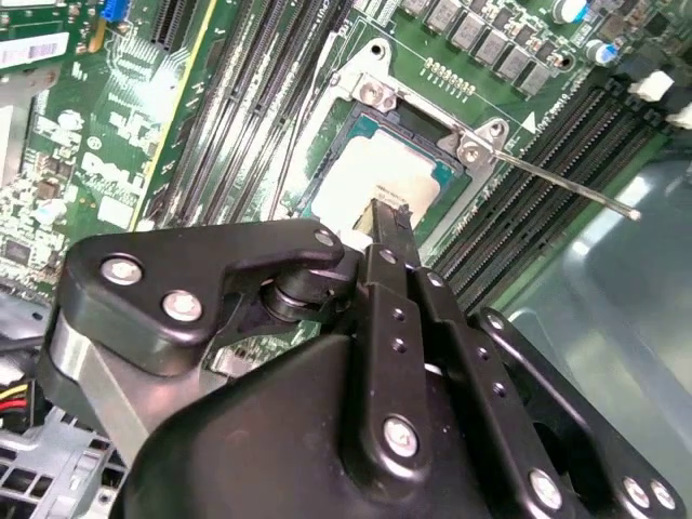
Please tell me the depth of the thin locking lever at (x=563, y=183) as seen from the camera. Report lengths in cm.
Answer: 12.9 cm.
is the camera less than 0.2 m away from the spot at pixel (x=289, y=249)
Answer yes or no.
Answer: Yes.
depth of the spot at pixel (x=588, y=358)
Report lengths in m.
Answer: 0.163 m.
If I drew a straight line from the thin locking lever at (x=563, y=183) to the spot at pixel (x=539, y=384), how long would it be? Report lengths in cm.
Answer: 6.3 cm.
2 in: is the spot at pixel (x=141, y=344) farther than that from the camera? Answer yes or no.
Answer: Yes.
